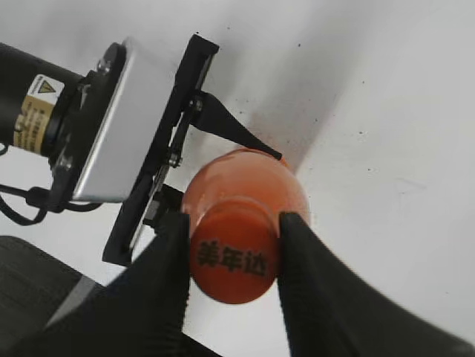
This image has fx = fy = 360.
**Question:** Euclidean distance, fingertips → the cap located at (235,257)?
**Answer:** Right now, the cap located at (235,257) is 0.9 centimetres from the gripper tips.

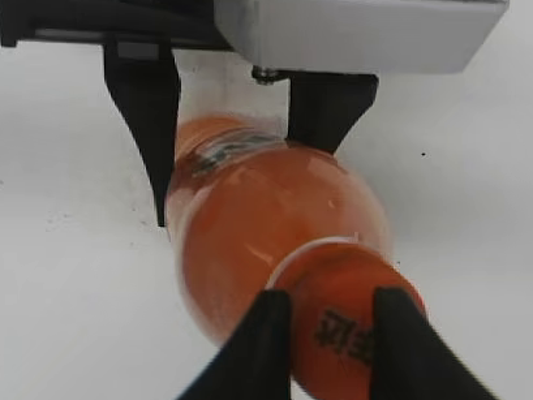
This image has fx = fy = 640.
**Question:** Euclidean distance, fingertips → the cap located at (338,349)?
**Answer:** Right now, the cap located at (338,349) is 0.9 centimetres from the gripper tips.

